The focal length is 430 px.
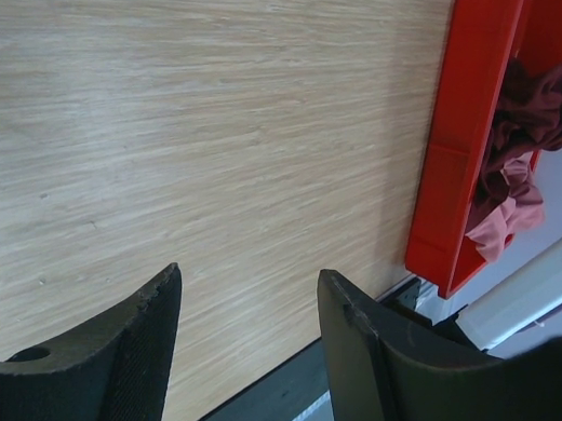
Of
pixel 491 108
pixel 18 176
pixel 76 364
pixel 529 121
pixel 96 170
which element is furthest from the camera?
pixel 529 121

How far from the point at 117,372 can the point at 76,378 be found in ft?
0.063

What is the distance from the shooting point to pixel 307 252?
462mm

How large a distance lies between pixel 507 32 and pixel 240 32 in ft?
1.080

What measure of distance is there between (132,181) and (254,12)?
15.3cm

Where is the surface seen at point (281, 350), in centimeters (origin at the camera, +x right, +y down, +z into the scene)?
(0.0, 16.2, 48.8)

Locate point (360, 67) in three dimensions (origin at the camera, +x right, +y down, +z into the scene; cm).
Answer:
(7.8, -14.2, 42.6)

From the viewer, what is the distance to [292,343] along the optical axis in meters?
0.501

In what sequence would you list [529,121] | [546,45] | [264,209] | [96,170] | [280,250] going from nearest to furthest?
[96,170]
[264,209]
[280,250]
[529,121]
[546,45]

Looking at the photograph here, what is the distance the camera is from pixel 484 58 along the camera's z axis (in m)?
0.502

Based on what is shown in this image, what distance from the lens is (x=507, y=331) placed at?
511mm

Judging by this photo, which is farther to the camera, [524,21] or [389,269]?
[524,21]

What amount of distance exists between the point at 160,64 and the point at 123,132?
0.050 m

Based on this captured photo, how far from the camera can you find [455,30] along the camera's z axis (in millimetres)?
525

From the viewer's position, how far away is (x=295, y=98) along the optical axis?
14.68 inches

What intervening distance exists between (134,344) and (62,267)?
207 millimetres

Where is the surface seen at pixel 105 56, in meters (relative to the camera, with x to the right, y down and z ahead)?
(-0.103, -0.090, 0.243)

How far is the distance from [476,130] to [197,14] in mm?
384

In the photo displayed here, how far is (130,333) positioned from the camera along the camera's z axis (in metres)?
0.084

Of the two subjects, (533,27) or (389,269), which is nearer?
(389,269)

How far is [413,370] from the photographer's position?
2.40 inches

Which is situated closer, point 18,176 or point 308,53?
point 18,176

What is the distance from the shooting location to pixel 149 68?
0.266 meters
